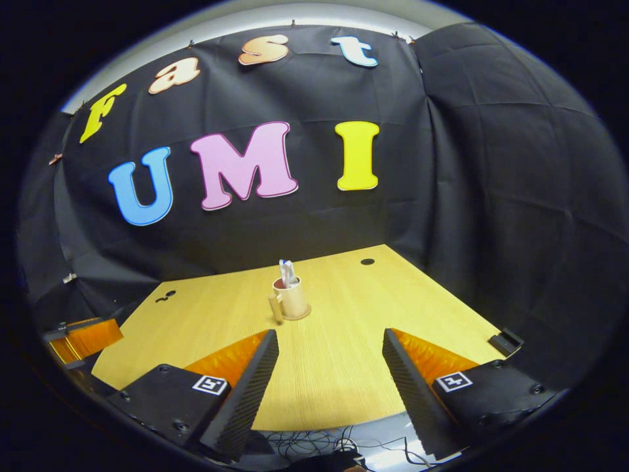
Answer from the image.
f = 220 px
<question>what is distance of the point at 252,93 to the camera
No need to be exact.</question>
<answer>0.57 m</answer>
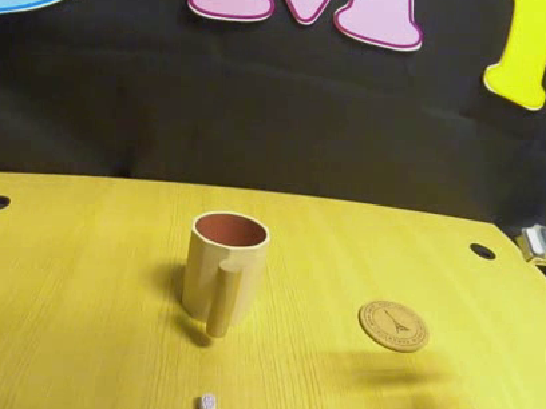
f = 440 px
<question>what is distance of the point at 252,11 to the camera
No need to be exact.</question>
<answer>0.54 m</answer>
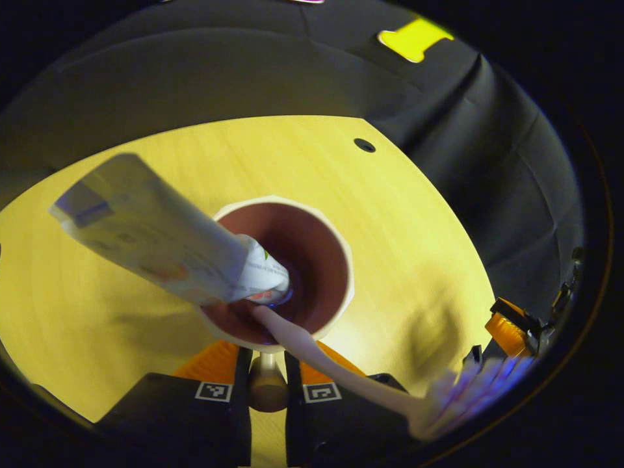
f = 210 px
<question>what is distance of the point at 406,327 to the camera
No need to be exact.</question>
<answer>0.22 m</answer>
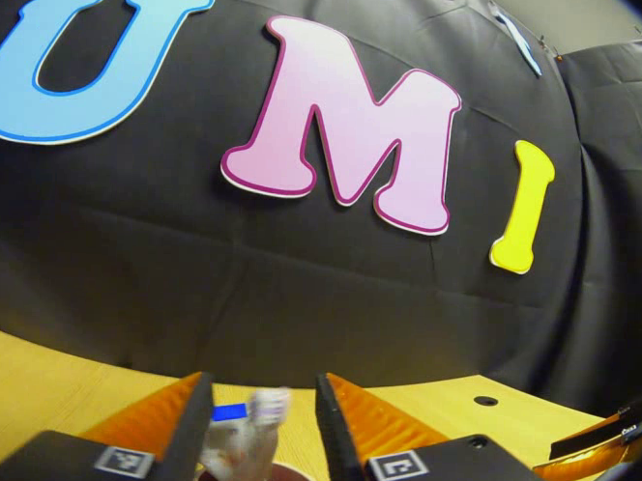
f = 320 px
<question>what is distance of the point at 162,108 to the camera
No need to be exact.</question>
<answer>0.29 m</answer>
